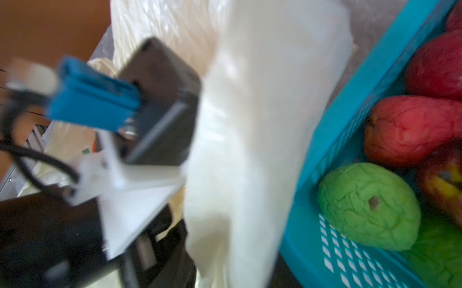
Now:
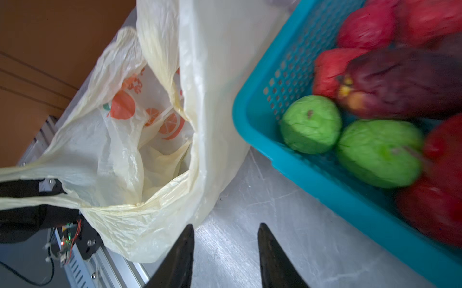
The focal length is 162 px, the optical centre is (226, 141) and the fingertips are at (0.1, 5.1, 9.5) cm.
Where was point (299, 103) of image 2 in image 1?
[355, 179]
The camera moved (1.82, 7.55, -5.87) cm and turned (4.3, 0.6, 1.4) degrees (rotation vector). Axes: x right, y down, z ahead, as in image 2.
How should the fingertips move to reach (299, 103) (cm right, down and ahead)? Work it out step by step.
In image 1: (355, 179)
Lens distortion: small
Corrected for the turn = (355, 179) rotated by (-4.3, -0.6, -1.4) degrees = (356, 188)
Disparity in y = 188 - 103 = 85 px
Pixels from centre = 188 - 141 = 47 px
Depth = (focal length * move down - pixels from centre * move ahead) / disparity = (162 * 7.55 - 47 * (-5.87)) / 85 = (1223.1 - (-275.89)) / 85 = 1498.99 / 85 = 17.6 cm
Right of the camera: about 7.9 cm
Down from the camera: about -3.8 cm
Offset = (right, down, depth) - fingertips = (7.9, -3.8, 17.6) - (0.1, 5.1, 9.5) = (7.8, -8.9, 8.1) cm
If I closed now, would that point be between the fingertips? no
